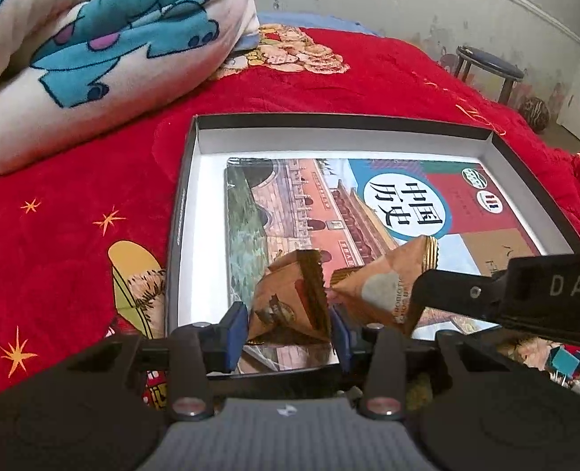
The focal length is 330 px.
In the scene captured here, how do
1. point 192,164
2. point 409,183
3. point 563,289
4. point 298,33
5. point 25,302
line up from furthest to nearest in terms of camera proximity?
point 298,33 → point 409,183 → point 192,164 → point 25,302 → point 563,289

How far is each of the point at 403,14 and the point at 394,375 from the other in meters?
1.500

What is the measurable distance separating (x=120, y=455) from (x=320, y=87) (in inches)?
17.53

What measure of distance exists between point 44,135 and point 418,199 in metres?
0.367

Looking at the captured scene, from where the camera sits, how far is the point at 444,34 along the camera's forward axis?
124.5 centimetres

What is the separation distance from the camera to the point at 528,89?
66.75 inches

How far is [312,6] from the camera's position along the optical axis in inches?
39.82

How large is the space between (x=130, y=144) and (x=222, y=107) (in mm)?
118

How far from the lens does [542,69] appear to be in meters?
1.602

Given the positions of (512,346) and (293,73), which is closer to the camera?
(512,346)

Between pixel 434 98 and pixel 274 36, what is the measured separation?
0.342 m

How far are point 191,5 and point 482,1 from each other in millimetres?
1657

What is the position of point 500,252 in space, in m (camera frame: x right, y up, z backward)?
(0.178, -0.015, -0.240)

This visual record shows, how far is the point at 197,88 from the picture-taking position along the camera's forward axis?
39.3cm

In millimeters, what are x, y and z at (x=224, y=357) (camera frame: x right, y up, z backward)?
(-20, -38, -97)

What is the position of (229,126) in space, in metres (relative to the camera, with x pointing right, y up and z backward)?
(-0.053, 0.096, -0.278)

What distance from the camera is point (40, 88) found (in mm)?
241

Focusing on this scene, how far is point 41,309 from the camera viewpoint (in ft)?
0.548

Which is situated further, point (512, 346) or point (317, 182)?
point (317, 182)

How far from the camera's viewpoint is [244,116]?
27.7 centimetres

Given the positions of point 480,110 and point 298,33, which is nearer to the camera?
point 480,110

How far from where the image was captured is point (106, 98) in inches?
10.98

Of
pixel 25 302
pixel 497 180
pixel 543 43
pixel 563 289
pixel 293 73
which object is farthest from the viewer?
pixel 543 43
